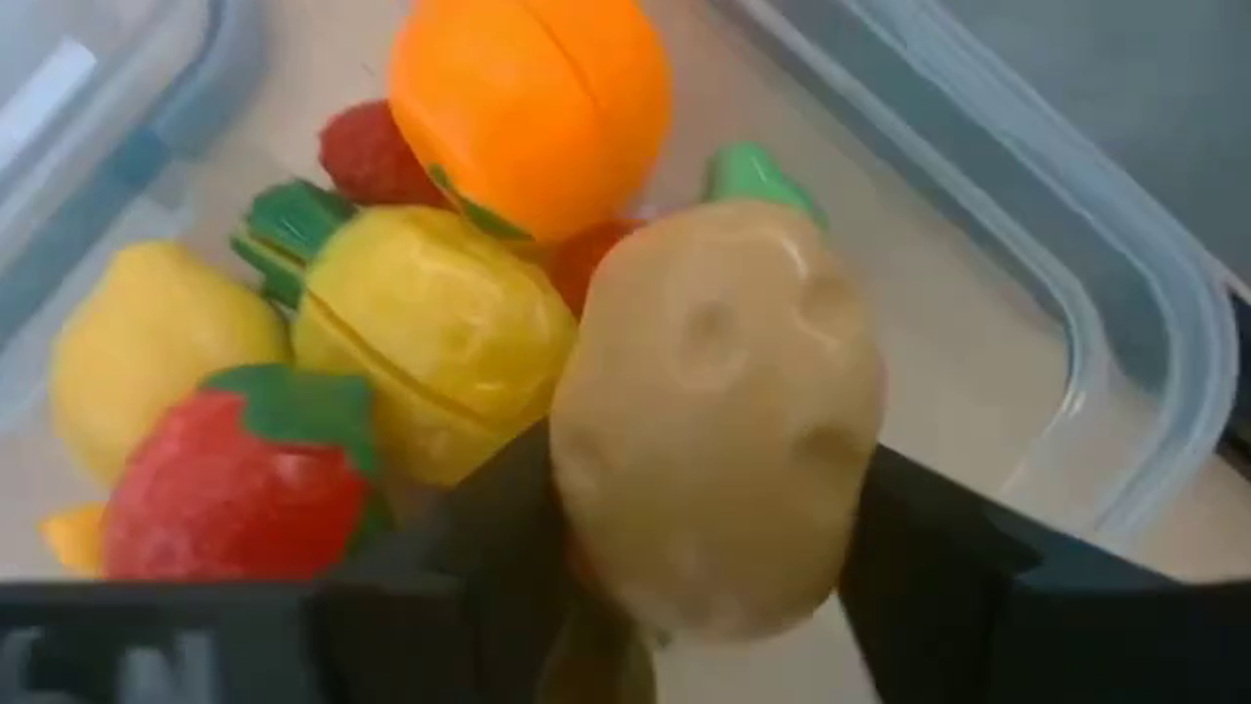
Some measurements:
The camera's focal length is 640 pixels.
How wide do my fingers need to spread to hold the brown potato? 4.2 cm
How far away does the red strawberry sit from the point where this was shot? 8.6 cm
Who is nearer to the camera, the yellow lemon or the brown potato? The brown potato
